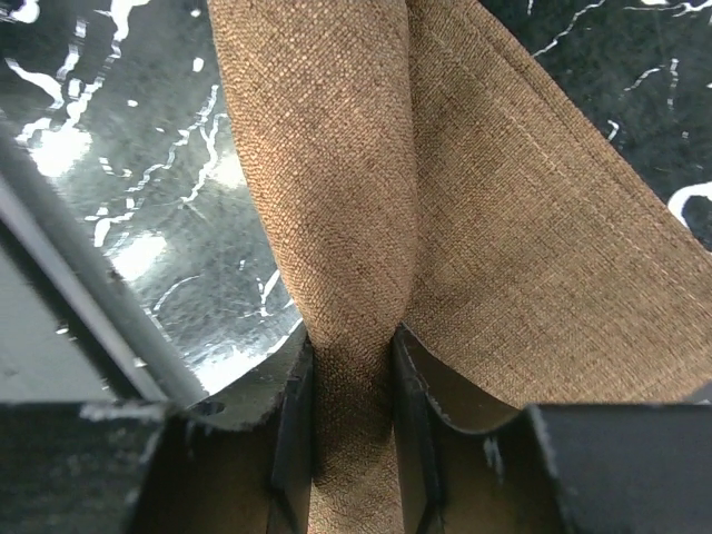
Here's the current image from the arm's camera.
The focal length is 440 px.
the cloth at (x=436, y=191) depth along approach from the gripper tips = 2.2 centimetres.
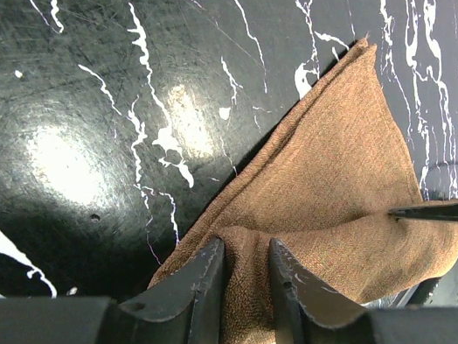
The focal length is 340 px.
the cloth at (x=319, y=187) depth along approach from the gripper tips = 5.1 centimetres.
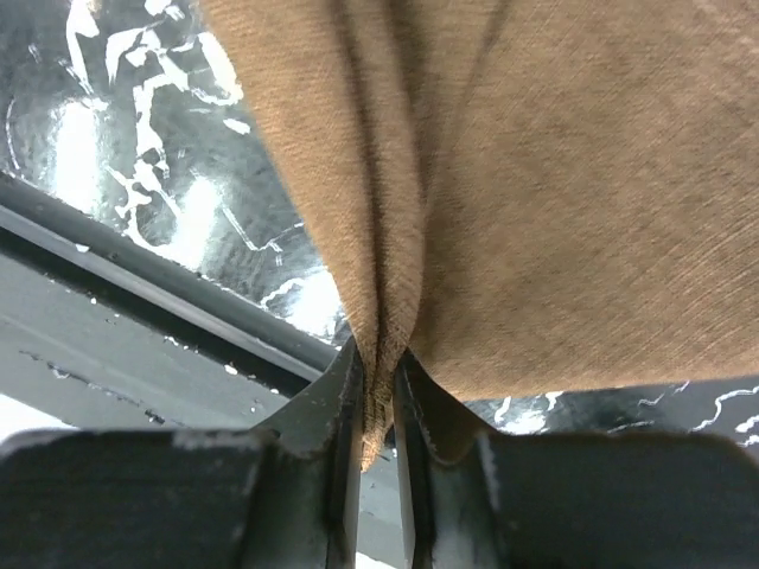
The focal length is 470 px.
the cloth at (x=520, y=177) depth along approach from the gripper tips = 1.0 centimetres.
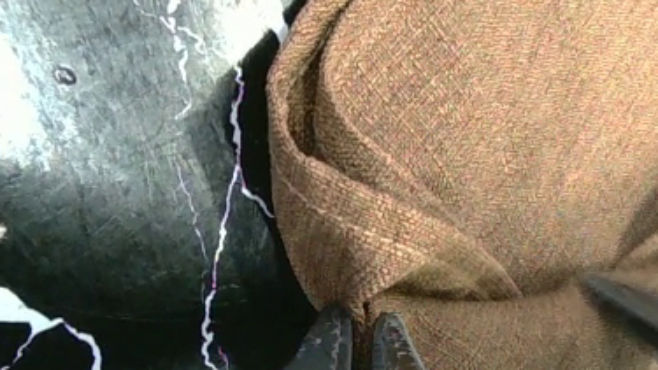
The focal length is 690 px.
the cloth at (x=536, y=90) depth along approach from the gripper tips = 6.6 centimetres.
